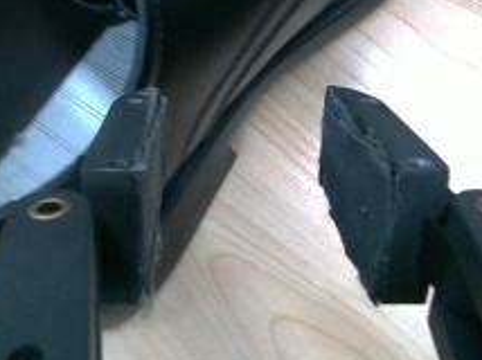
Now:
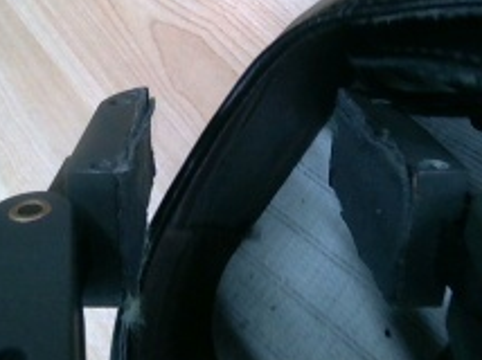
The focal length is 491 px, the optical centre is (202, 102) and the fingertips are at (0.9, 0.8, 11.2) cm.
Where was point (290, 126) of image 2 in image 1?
[41, 51]
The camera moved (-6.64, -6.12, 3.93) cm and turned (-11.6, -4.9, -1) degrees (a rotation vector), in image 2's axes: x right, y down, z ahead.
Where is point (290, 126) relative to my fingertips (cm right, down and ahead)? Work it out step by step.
Same point in image 1: (41, 51)
Lens distortion: small
Corrected for the turn = (41, 51) rotated by (11.6, 4.9, 1) degrees = (82, -53)
Parallax in x = 82 - 290 = -208 px
Pixels from centre = 82 - 202 = -120 px
Depth = (focal length * move right - pixels from centre * move ahead) / parallax = (491 * (-6.64) - (-120) * 3.93) / (-208) = (-3260.24 - (-471.6)) / (-208) = -2788.64 / (-208) = 13.4 cm
Right of the camera = (x - centre x) * depth / focal length = (290 - 202) * 13.4 / 491 = 2.4 cm
Down from the camera = (y - centre y) * depth / focal length = (126 - 102) * 13.4 / 491 = 0.7 cm
From the fingertips = (right, down, depth) - fingertips = (2.4, 0.7, 13.4) - (0.9, 0.8, 11.2) = (1.5, -0.1, 2.2) cm
Between the fingers? no
